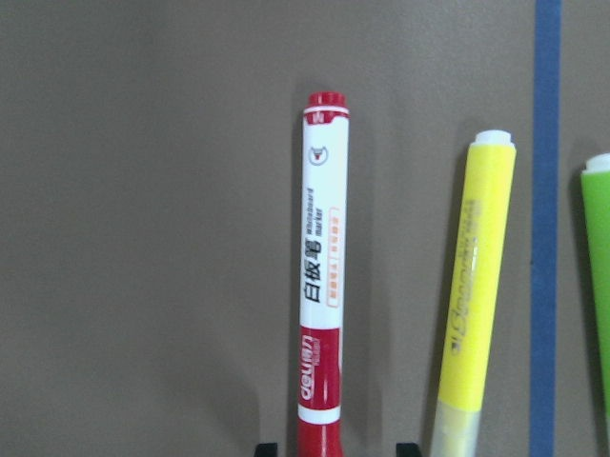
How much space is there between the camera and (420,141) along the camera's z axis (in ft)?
0.529

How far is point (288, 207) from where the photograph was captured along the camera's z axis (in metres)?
0.161

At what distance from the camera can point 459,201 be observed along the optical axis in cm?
16.2

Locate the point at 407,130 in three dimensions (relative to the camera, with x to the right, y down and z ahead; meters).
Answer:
(0.037, -0.036, 0.161)

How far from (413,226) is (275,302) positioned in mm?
57

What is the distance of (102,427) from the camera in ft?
0.529

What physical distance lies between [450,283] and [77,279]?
0.444 ft

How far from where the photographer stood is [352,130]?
160mm

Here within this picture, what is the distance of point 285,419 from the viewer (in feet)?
0.538

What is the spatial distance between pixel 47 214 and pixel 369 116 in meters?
0.121

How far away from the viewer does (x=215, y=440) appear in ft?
0.536

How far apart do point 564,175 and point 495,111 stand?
0.035 m

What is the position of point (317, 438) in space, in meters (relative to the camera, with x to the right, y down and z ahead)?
(0.004, 0.070, 0.149)

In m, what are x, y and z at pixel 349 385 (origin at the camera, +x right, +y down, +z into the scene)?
(0.016, 0.058, 0.164)

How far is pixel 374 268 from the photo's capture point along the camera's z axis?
0.162 m

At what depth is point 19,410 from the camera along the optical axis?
16.0 centimetres

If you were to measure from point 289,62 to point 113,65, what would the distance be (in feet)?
0.203

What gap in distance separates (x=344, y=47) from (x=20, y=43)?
0.375 ft
